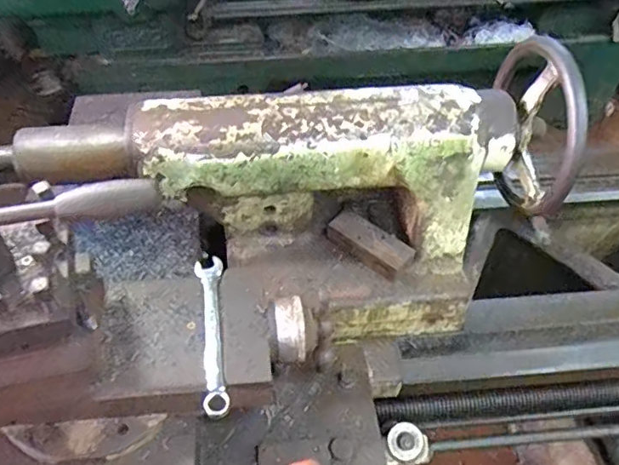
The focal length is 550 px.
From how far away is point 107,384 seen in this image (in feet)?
1.714

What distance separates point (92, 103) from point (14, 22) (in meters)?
1.435

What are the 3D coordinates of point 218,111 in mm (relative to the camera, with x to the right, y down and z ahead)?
(-103, -137, 623)

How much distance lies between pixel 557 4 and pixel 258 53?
3.653 ft

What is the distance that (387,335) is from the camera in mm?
747

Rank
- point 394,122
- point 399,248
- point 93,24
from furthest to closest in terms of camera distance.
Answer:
point 93,24 → point 399,248 → point 394,122

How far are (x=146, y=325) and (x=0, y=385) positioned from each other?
0.469ft

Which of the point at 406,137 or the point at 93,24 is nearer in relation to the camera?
the point at 406,137

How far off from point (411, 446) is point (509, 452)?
2.903ft

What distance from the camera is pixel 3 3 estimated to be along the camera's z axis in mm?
1834

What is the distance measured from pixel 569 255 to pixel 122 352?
0.790m

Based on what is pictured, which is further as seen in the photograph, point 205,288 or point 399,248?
point 399,248

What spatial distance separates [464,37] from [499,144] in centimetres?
172.2

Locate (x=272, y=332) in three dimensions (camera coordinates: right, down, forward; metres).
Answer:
(-0.038, 0.102, 0.563)

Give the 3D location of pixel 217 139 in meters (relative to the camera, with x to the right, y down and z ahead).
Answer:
(-0.102, -0.103, 0.603)

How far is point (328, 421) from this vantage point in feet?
2.064

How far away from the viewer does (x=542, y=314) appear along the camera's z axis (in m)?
0.800

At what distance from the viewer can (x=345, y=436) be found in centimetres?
61.7

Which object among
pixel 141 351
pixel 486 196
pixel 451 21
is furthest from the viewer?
pixel 451 21

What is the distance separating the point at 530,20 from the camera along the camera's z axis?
6.932ft

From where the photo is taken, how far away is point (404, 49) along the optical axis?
2.233m

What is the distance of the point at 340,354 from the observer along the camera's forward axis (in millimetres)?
681

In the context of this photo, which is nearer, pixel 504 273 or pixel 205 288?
pixel 205 288
